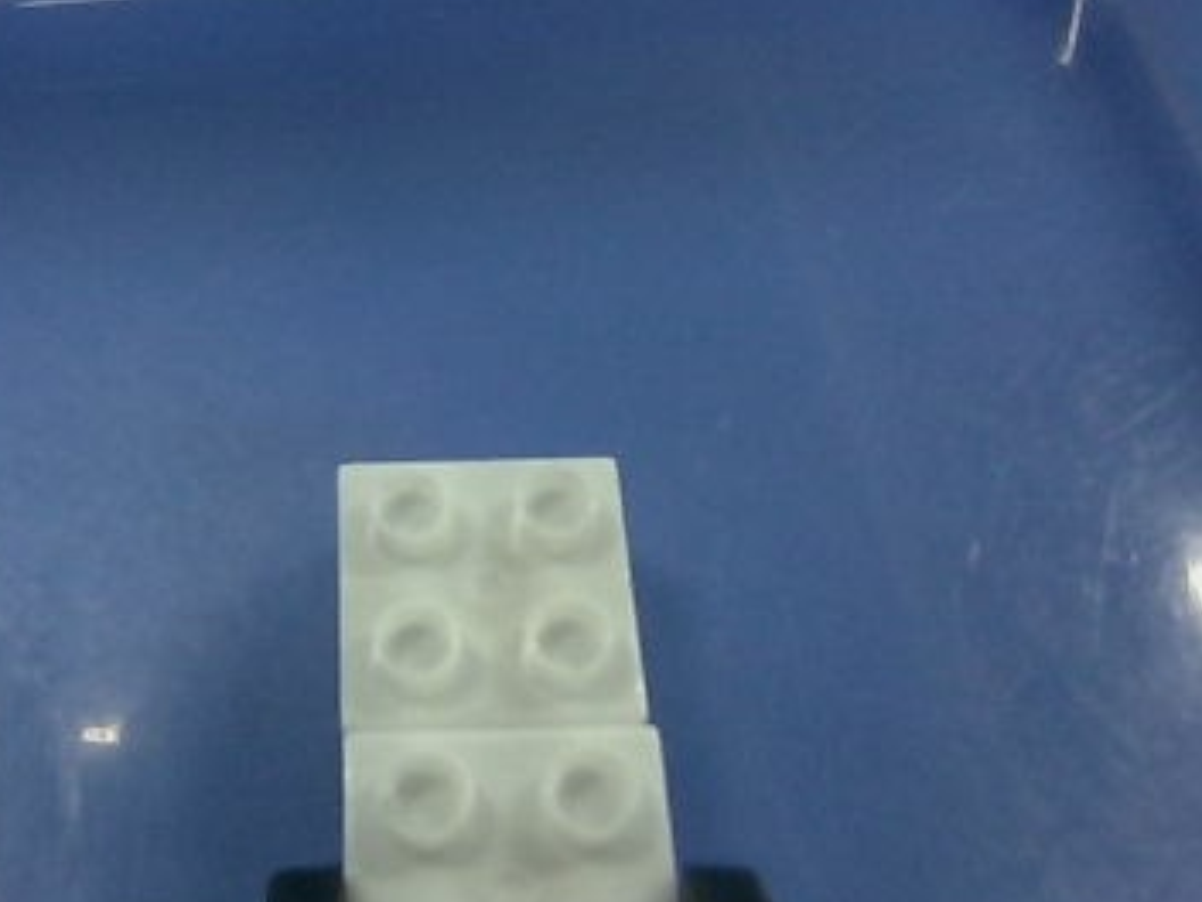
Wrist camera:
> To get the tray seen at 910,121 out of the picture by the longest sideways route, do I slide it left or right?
left
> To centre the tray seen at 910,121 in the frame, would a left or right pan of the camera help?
right
